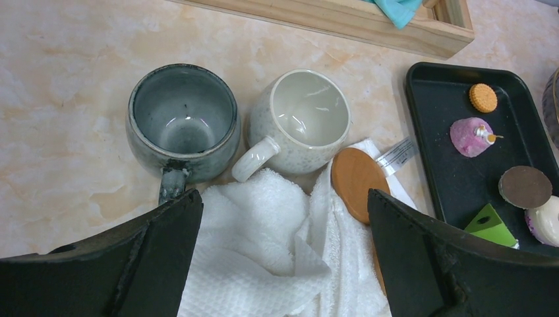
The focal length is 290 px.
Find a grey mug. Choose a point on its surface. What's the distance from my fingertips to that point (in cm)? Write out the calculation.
Where the fingertips would meet: at (284, 195), depth ≈ 14.9 cm
Grey mug: at (181, 121), depth ≈ 29.4 cm
Ahead = object depth − fingertip depth = 29.4 − 14.9 = 14.5 cm
Right of the fingertips ≈ -10.6 cm
Down from the fingertips ≈ -5.7 cm
Distance = √(ahead² + right² + down²) = √(14.5² + (-10.6)² + (-5.7)²) = 18.8 cm
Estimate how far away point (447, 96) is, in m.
0.432
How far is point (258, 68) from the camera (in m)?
0.348
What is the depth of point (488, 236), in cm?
33.7
